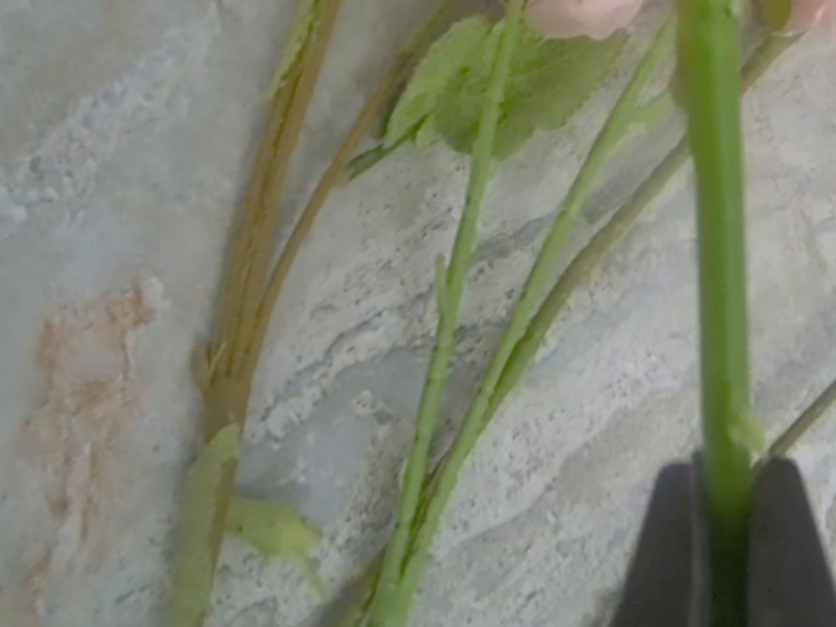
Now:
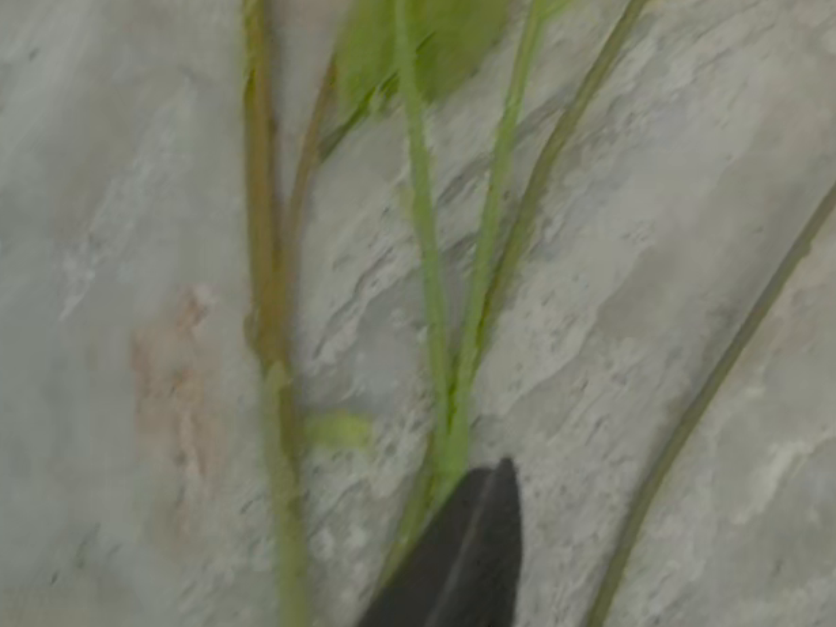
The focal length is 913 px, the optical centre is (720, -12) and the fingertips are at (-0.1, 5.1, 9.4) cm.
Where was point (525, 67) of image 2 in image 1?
[588, 165]
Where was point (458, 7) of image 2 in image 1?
[541, 70]
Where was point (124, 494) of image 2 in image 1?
out of view
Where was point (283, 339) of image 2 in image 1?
[243, 391]
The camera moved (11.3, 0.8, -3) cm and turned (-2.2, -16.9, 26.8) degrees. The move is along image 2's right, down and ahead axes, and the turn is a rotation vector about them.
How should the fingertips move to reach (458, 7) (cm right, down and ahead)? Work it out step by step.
In image 1: (541, 70)
Lens distortion: small
With the camera's turn undone = (541, 70) rotated by (2.2, 16.9, -26.8) degrees = (851, 44)
Parallax in x = 851 - 458 = 393 px
Pixels from centre = 851 - 720 = 131 px
Depth = (focal length · move right - pixels from centre · move ahead) / parallax = (913 · 11.3 - 131 · (-3)) / 393 = (10316.9 - (-393)) / 393 = 10709.9 / 393 = 27.3 cm
Right of the camera = (x - centre x) · depth / focal length = (458 - 720) · 27.3 / 913 = -7.8 cm
Down from the camera = (y - centre y) · depth / focal length = (7 - (-12)) · 27.3 / 913 = 0.6 cm
From the fingertips = (right, down, depth) - fingertips = (-7.8, 0.6, 27.3) - (-0.1, 5.1, 9.4) = (-7.7, -4.5, 17.9) cm
Is that point where the fingertips would close? no
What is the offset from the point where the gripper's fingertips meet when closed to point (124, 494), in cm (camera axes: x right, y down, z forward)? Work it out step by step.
In image 1: out of view, so can't triangulate
Estimated depth ≈ 21.5 cm
Right of the camera ≈ -14.1 cm
Down from the camera ≈ 11.1 cm
From the fingertips = (right, down, depth) - fingertips = (-14.1, 11.1, 21.5) - (-0.1, 5.1, 9.4) = (-14.0, 6.0, 12.1) cm
Is that point where the fingertips would close? no
